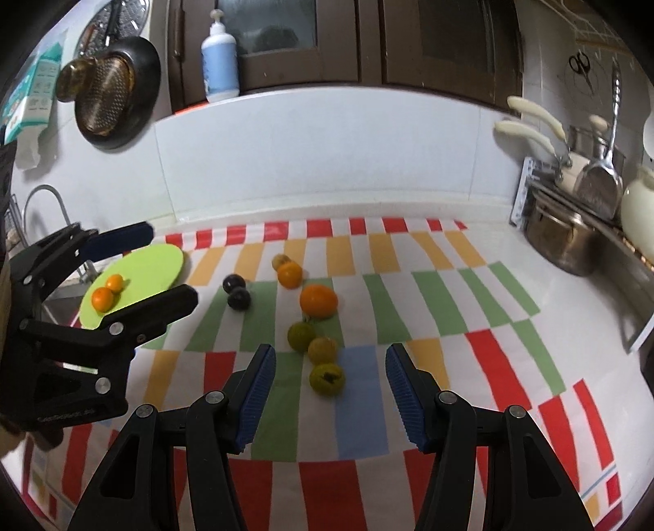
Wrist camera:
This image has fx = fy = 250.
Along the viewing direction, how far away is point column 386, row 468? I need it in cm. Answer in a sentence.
Relative to the camera, point column 386, row 468 sits at a depth of 14.4 cm.
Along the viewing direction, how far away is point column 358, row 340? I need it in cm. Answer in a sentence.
Relative to the camera, point column 358, row 340 sits at a depth of 24.5 cm.
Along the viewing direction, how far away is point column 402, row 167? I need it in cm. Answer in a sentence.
Relative to the camera, point column 402, row 167 sits at a depth of 39.8 cm.
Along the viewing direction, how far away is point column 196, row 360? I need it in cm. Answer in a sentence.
Relative to the camera, point column 196, row 360 sits at a depth of 22.4 cm.
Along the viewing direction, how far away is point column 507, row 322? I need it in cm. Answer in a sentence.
Relative to the camera, point column 507, row 322 sits at a depth of 24.6 cm.
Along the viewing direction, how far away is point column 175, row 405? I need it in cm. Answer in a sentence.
Relative to the camera, point column 175, row 405 sits at a depth of 18.3 cm.
